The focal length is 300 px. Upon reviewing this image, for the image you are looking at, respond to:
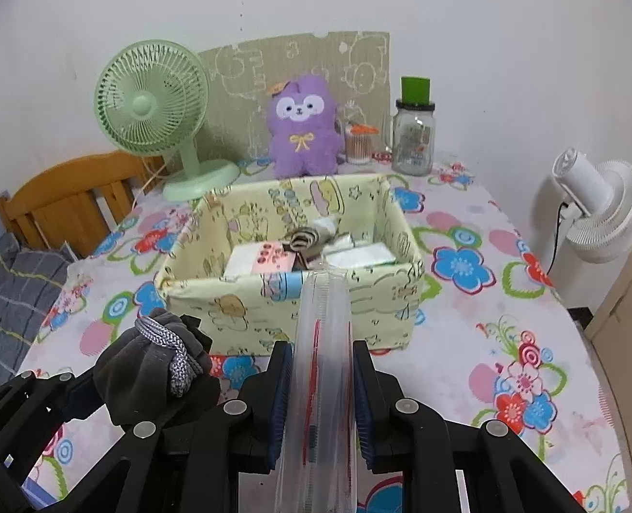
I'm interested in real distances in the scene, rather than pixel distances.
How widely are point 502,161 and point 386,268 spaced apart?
649mm

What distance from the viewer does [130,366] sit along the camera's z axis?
0.335ft

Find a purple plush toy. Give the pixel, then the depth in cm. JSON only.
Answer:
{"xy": [305, 126], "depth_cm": 50.5}

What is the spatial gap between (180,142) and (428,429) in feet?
1.765

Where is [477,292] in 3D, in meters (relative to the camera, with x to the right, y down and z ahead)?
(0.176, 0.037, 0.289)

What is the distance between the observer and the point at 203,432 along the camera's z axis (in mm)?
63

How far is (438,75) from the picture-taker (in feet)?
1.689

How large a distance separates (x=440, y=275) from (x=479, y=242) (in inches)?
3.81

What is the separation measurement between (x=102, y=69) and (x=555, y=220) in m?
1.323

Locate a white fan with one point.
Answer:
[597,206]

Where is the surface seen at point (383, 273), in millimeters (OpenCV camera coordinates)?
(43, 10, 186)

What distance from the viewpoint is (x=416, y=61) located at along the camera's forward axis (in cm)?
50.3

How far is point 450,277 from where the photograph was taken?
31.0 cm

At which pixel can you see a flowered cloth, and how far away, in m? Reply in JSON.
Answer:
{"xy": [491, 355], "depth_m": 0.226}

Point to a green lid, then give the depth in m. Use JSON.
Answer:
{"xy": [415, 90], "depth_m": 0.432}

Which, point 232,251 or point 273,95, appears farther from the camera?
point 273,95

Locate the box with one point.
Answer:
[293,302]

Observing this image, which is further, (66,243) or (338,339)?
(66,243)

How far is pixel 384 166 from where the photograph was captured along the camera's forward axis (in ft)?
1.864

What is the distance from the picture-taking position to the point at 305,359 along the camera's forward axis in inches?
4.23

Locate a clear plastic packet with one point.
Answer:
(322, 379)

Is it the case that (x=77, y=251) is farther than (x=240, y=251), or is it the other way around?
(x=77, y=251)

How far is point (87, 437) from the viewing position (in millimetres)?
180
